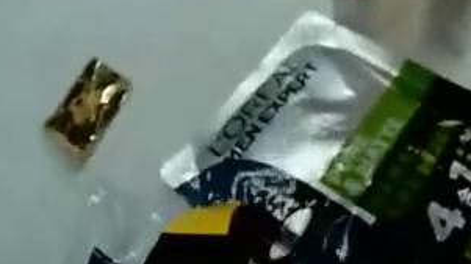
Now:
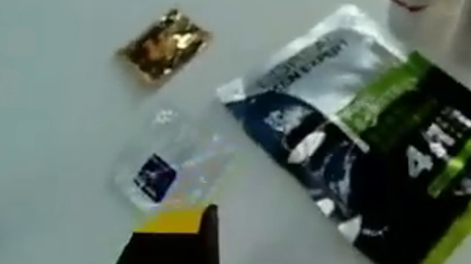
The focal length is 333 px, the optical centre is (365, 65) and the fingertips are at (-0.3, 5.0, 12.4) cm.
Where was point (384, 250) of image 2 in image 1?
out of view
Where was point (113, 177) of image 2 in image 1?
out of view
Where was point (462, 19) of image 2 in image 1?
out of view
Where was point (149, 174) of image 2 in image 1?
out of view
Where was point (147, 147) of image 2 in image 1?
[89, 239]
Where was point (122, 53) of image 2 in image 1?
[50, 123]
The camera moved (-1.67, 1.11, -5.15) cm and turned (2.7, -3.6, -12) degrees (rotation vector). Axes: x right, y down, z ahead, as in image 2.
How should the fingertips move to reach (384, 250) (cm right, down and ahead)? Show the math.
In image 1: out of view, so can't triangulate
Estimated depth ≈ 13.9 cm
Right of the camera ≈ 0.9 cm
Down from the camera ≈ 8.7 cm
From the fingertips = (right, down, depth) - fingertips = (0.9, 8.7, 13.9) - (-0.3, 5.0, 12.4) = (1.2, 3.7, 1.5) cm
Is that point where the fingertips would close? no
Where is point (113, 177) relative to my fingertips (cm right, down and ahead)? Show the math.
In image 1: out of view, so can't triangulate
Estimated depth ≈ 14.4 cm
Right of the camera ≈ -14.7 cm
Down from the camera ≈ 6.5 cm
From the fingertips = (right, down, depth) - fingertips = (-14.7, 6.5, 14.4) - (-0.3, 5.0, 12.4) = (-14.4, 1.5, 2.0) cm
Is that point where the fingertips would close? no
